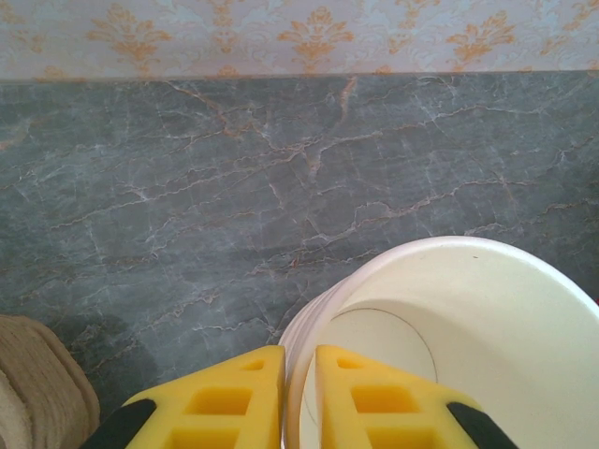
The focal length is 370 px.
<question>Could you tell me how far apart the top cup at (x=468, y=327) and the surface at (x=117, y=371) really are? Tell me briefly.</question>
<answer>From the top cup at (x=468, y=327) to the surface at (x=117, y=371) it is 0.228 m.</answer>
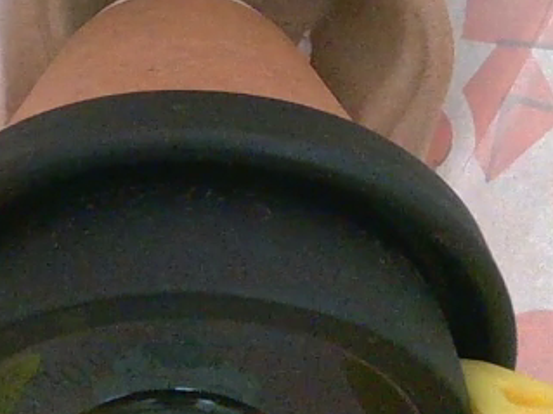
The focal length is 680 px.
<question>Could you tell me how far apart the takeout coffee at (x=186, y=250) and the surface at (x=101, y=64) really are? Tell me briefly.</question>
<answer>From the takeout coffee at (x=186, y=250) to the surface at (x=101, y=64) it is 0.056 m.</answer>
